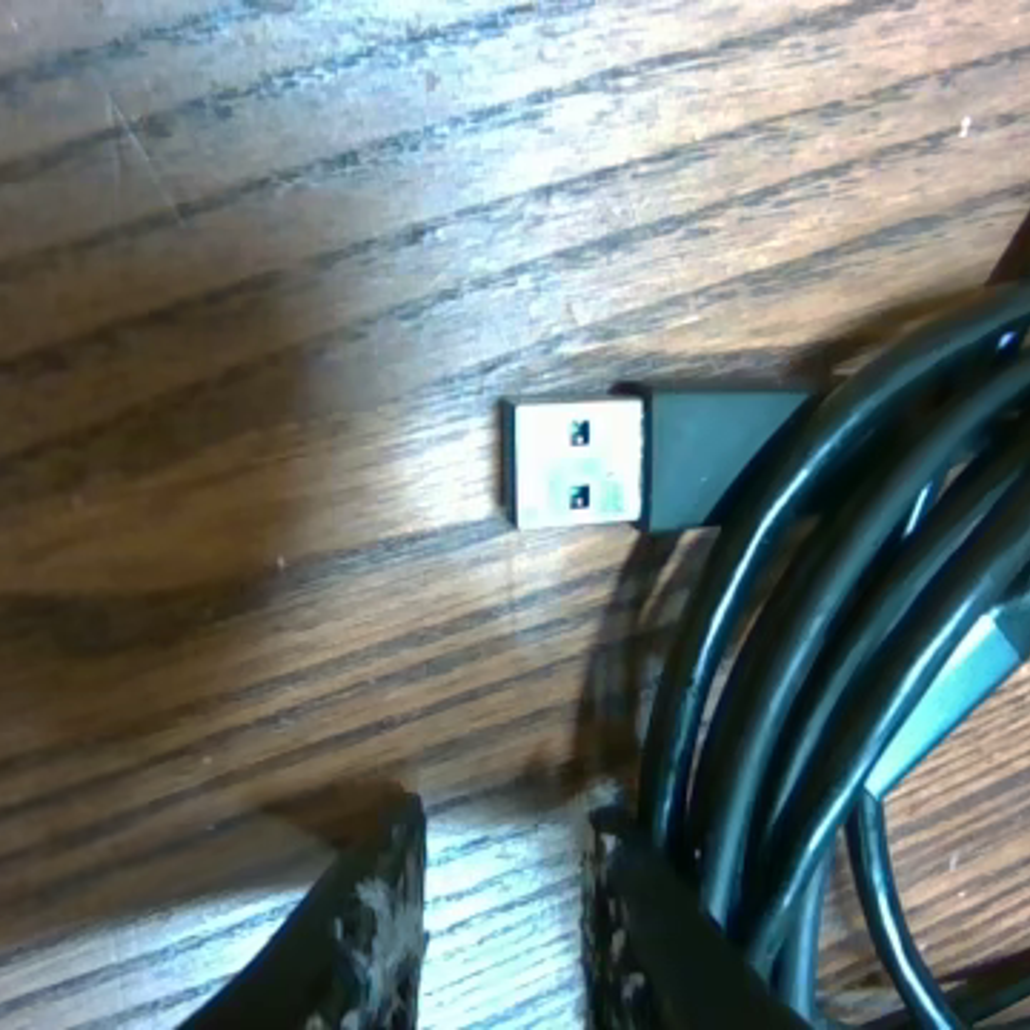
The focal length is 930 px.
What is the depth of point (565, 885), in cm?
10.7
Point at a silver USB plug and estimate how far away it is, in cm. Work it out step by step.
Position in the image: (576, 439)
Edge pixels: (504, 463), (642, 463)
Size in the image = 642 - 504 = 138 px
Actual size ~ 1.4 cm
Depth = focal length * actual size / size in the image = 930 * 1.4 / 138 = 9.4 cm
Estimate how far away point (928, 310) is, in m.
0.10
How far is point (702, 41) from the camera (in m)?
0.09
